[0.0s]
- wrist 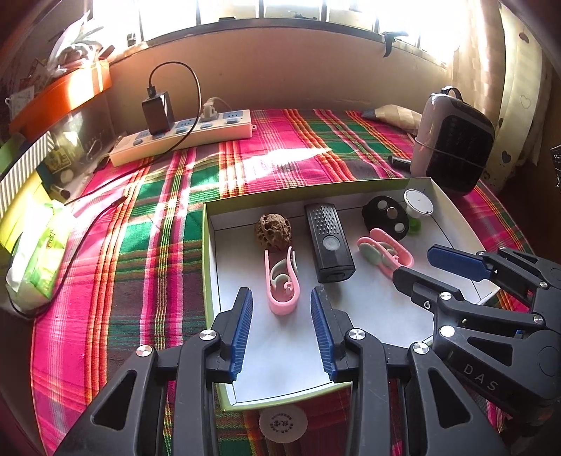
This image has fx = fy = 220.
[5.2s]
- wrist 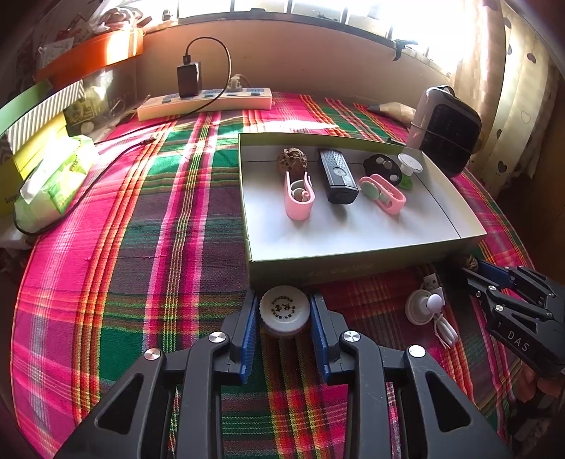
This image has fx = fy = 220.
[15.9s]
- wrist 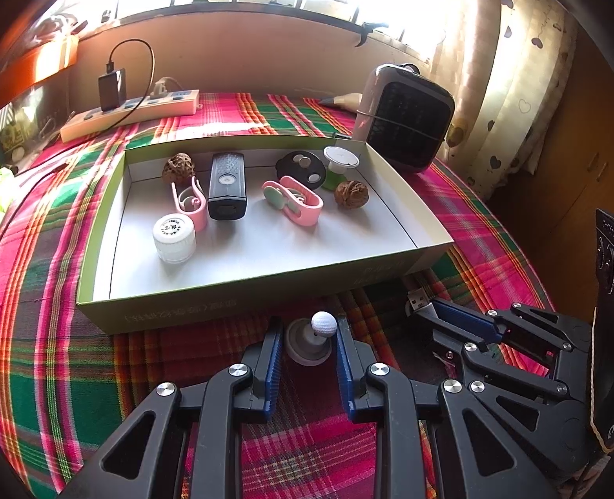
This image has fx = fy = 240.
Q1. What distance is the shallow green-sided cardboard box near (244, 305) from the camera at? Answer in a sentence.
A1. The shallow green-sided cardboard box near (244, 305) is at a depth of 11.9 centimeters.

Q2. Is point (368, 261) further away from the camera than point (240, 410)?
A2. yes

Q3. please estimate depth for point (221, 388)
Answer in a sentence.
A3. Point (221, 388) sits 6.6 centimeters from the camera.

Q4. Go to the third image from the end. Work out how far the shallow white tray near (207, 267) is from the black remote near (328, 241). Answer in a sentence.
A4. As the crow flies, the shallow white tray near (207, 267) to the black remote near (328, 241) is 8.7 centimeters.

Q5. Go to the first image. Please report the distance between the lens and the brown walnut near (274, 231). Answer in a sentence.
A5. The brown walnut near (274, 231) sits 15.9 centimeters from the camera.

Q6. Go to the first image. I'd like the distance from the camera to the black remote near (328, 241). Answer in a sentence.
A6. The black remote near (328, 241) appears at a camera distance of 15.6 centimeters.

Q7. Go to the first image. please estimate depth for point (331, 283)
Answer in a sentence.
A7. In camera coordinates, point (331, 283) has a depth of 16.0 centimeters.

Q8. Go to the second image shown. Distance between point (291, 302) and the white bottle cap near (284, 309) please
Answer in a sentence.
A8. A straight line from point (291, 302) to the white bottle cap near (284, 309) would be 0.6 centimeters long.

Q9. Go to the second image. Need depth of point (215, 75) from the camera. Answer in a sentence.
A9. From the lens, point (215, 75) is about 41.0 centimeters away.

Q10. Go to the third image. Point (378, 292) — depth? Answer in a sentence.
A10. Relative to the camera, point (378, 292) sits at a depth of 16.0 centimeters.

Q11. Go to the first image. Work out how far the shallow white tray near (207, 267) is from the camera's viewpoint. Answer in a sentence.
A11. The scene depth at the shallow white tray near (207, 267) is 13.3 centimeters.

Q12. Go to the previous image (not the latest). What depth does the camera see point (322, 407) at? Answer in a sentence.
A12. Point (322, 407) sits 9.6 centimeters from the camera.

